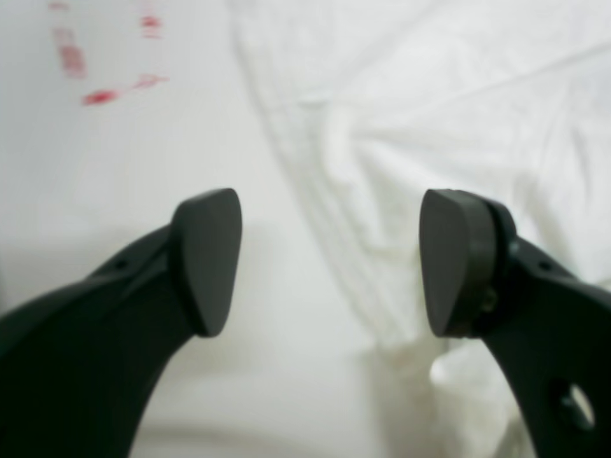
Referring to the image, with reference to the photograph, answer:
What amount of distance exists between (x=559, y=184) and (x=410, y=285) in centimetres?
9.3

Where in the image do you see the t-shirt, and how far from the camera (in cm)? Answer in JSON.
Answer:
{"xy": [498, 96], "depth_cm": 17.3}

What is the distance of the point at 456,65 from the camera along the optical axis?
181mm

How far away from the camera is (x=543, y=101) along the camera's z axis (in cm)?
16.5

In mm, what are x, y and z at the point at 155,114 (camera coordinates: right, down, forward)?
(-110, -84, 268)

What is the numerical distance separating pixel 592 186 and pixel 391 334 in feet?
0.43

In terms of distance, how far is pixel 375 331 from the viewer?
0.664ft

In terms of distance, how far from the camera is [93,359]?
6.6 centimetres

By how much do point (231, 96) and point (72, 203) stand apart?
0.576ft

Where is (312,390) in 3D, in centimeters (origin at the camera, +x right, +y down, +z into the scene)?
(0.5, 10.4, 22.2)

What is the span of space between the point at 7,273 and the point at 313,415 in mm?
324

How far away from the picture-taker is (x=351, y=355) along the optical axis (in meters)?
0.21

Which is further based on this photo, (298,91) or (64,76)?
(64,76)

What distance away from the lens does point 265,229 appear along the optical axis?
0.763 ft

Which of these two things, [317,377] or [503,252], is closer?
[503,252]

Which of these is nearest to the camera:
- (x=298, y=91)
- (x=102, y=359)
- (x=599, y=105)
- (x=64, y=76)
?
(x=102, y=359)

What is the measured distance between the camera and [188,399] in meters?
0.27

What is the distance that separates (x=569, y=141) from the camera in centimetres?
16.1
